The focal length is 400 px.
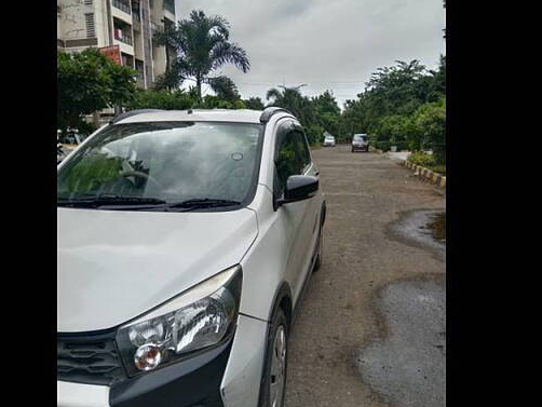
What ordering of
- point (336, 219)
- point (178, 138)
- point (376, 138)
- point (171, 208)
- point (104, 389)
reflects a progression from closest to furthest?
point (104, 389)
point (171, 208)
point (178, 138)
point (336, 219)
point (376, 138)

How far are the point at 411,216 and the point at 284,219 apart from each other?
5.59 m

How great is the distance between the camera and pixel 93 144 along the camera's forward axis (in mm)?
2725

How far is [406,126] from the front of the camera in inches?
921

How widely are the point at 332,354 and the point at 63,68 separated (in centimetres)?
735

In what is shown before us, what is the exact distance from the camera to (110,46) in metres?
23.3

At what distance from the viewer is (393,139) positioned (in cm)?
2913

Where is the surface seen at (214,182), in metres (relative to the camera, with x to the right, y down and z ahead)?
(-0.32, -0.12, 2.26)

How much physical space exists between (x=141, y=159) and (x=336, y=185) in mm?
9498

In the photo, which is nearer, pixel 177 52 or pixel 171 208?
pixel 171 208

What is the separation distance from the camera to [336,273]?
433cm

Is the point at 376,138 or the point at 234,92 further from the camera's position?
the point at 376,138

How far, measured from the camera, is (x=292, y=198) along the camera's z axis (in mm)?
2295

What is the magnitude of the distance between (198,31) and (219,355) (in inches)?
811

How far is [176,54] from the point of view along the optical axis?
66.5 feet

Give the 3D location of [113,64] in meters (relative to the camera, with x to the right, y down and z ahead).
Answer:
(-3.49, -3.09, 8.72)

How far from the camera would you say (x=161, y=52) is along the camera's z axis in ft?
116

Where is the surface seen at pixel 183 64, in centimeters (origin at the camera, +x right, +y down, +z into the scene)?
(-442, -699, 1989)

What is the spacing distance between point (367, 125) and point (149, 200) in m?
44.8

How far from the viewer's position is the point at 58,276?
1455 millimetres

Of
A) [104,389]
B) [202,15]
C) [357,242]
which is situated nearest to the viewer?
[104,389]

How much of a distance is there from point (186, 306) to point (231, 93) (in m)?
19.7

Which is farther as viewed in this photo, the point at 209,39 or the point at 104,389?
the point at 209,39
